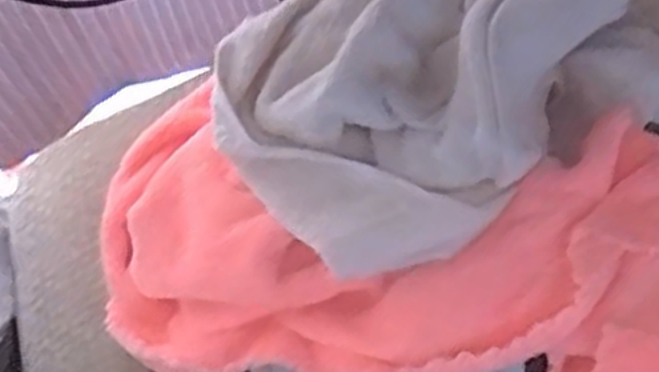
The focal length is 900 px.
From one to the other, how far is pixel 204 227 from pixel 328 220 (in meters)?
0.057

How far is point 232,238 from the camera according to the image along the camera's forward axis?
0.395 meters

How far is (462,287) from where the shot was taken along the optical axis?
1.289 ft

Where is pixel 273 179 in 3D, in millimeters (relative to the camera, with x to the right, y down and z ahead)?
(-25, -3, 407)

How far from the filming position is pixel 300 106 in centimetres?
39.9

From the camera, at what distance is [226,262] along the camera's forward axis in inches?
15.34

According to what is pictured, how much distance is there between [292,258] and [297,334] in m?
0.036

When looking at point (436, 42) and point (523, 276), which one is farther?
point (436, 42)

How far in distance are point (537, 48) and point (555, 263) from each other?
0.099 m

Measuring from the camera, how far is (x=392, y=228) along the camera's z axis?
381 mm

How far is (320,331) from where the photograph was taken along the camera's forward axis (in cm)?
40.9

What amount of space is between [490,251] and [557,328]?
0.045 meters

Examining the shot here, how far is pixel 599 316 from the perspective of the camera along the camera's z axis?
1.270 feet

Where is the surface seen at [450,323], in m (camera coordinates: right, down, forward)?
(0.054, 0.061, 0.391)

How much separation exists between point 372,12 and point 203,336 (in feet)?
0.545

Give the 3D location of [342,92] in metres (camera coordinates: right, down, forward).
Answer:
(0.006, -0.041, 0.399)

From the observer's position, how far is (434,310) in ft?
1.288

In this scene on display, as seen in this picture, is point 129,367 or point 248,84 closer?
point 248,84

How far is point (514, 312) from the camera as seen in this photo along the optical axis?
15.35 inches

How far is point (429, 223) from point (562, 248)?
64 millimetres

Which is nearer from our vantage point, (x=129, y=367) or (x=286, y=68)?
(x=286, y=68)
